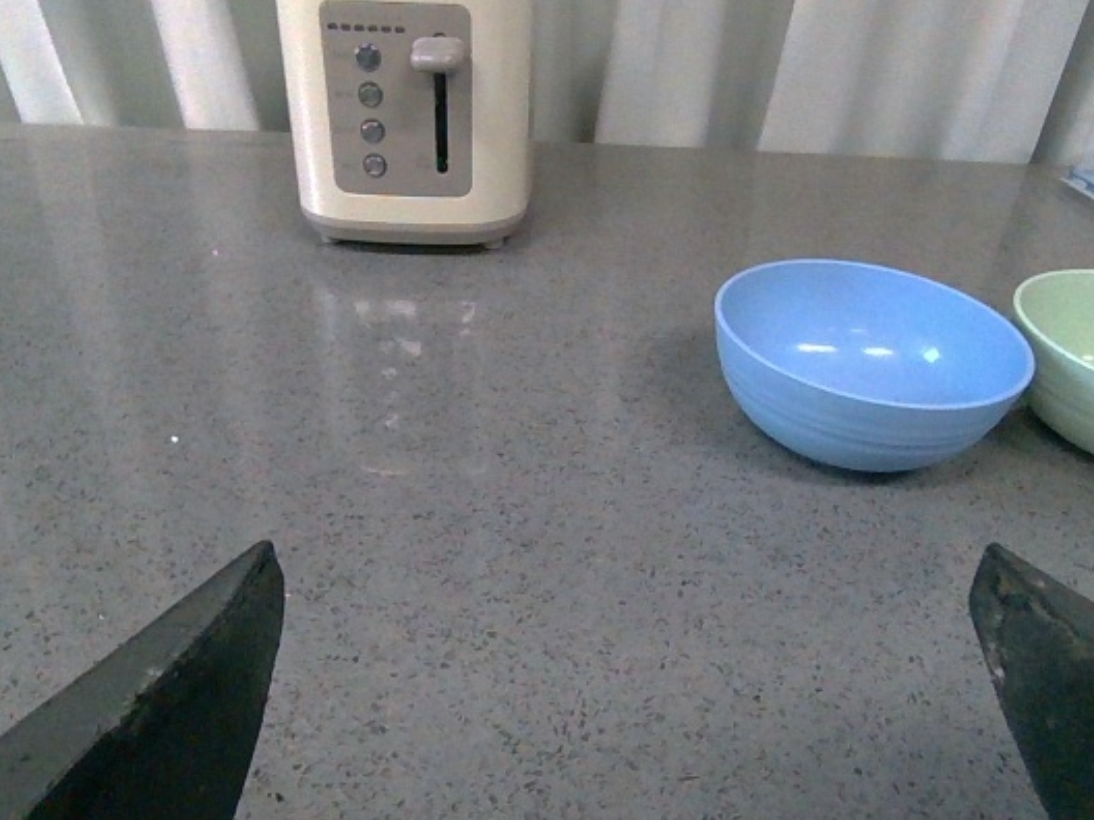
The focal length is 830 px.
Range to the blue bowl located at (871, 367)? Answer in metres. About 0.408 metres from the camera.
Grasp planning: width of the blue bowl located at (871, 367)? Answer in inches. roughly 4.5 inches
